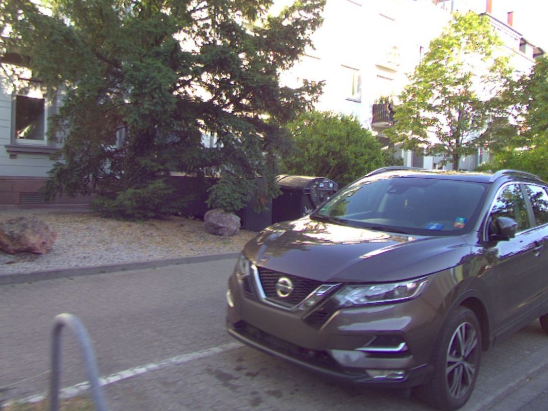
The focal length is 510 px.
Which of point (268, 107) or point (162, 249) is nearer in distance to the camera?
point (162, 249)

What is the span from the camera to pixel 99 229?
374 inches

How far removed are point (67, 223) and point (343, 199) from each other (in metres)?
7.00

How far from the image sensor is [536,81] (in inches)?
818

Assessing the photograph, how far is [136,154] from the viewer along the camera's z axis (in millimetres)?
10495

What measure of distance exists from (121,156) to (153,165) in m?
2.26

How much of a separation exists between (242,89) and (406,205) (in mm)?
5183

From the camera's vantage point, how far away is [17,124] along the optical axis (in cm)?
1567

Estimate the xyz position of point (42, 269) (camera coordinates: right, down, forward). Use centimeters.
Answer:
(-304, 82, 639)

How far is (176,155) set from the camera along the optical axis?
1052 centimetres

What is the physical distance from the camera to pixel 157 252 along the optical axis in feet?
27.2

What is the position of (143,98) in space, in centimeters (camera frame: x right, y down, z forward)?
(-219, -172, 828)

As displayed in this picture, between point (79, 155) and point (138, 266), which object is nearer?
point (138, 266)

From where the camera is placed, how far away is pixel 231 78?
9264mm

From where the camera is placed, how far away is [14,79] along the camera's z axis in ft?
42.0

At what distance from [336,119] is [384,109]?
9906 mm

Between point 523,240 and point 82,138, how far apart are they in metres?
7.43

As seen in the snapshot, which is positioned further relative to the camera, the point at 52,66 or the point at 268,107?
the point at 268,107

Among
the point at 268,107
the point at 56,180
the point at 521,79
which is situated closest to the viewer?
the point at 56,180

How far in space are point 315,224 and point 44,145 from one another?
37.5 ft

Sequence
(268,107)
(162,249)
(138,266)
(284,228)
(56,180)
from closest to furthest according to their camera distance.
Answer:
1. (284,228)
2. (138,266)
3. (162,249)
4. (56,180)
5. (268,107)

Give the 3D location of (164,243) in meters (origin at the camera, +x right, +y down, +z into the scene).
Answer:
(-1.98, 0.66, 9.09)

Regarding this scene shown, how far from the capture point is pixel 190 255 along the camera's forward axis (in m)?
8.33
